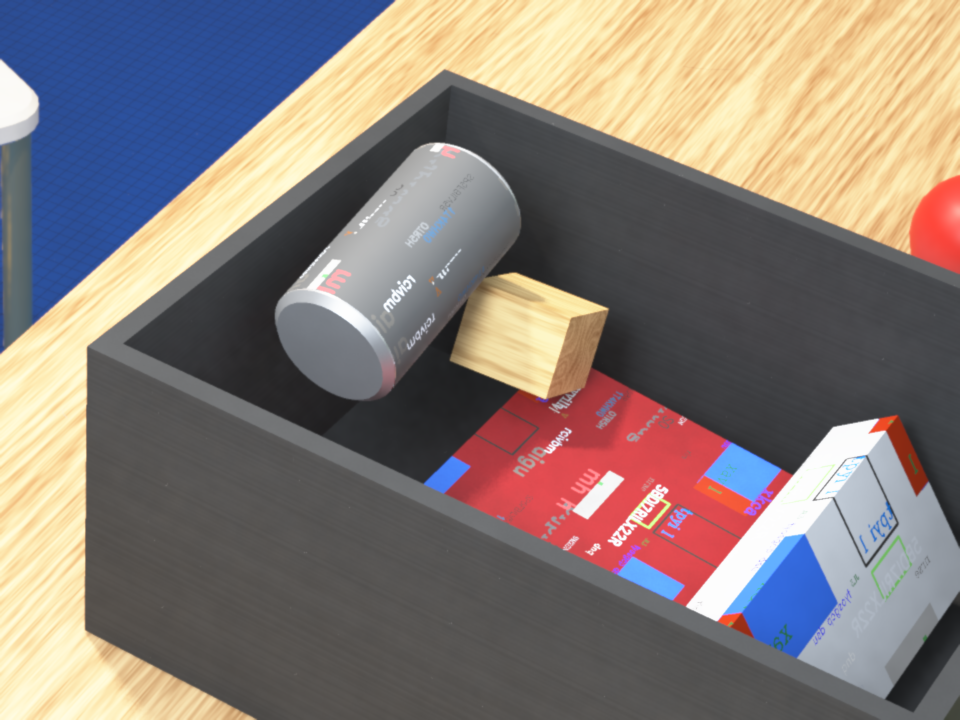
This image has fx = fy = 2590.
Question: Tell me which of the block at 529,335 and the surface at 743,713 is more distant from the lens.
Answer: The block at 529,335.

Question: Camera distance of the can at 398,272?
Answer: 1.19 m.

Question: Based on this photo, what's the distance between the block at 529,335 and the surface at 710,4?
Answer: 0.59 m.

